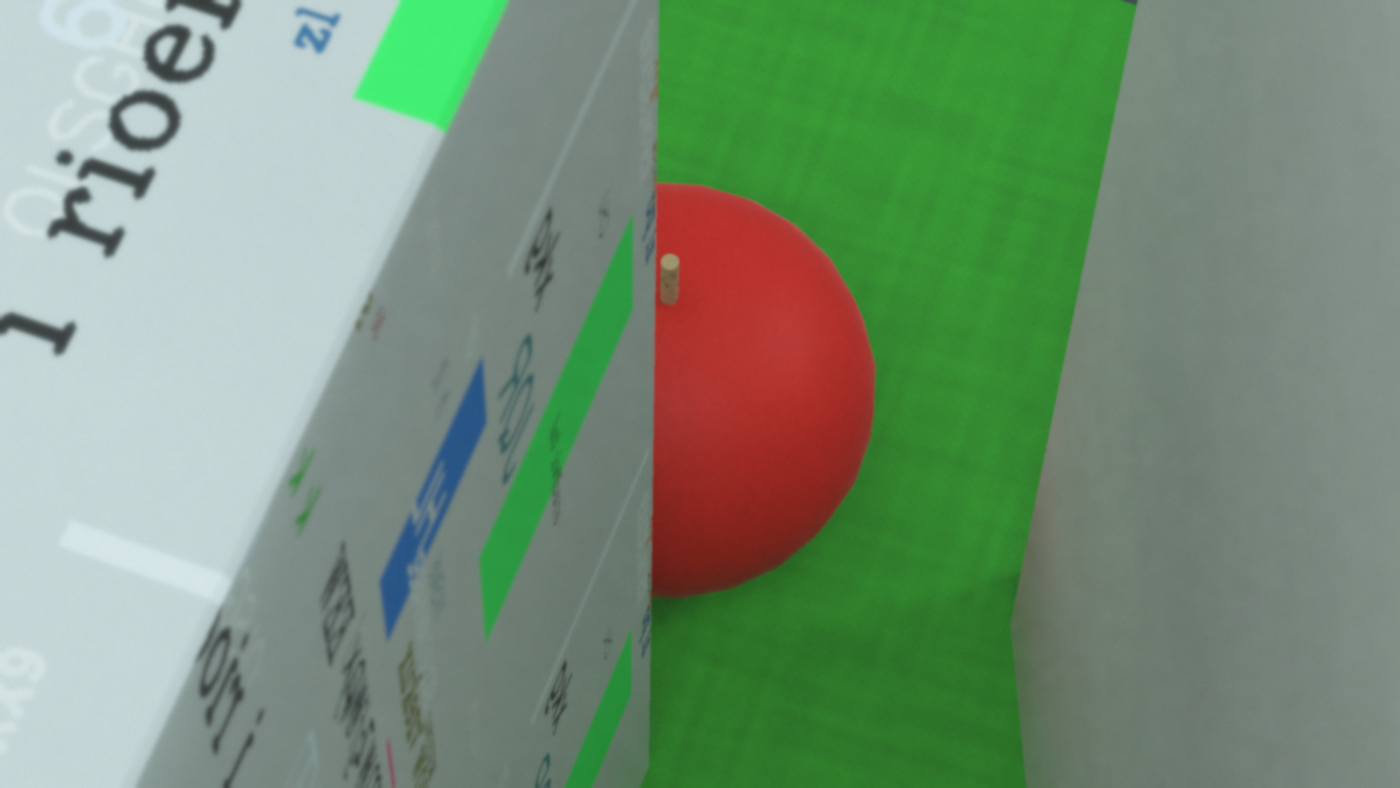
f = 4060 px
Operator: In three-dimensional space, how far apart are the spot at 716,247 and the spot at 955,365?
Robot: 6.7cm
Operator: Hey, which is nearer the camera, the spot at 716,247 or the spot at 424,738?
Robot: the spot at 424,738
Operator: which one closer to camera, the spot at 955,365 or the spot at 95,24?
Robot: the spot at 95,24
Operator: Tell me: the spot at 544,189 or the spot at 217,758, which is nearer the camera?
Robot: the spot at 217,758
Operator: How far away from the viewer does the spot at 321,207 sit?
Robot: 33.8cm
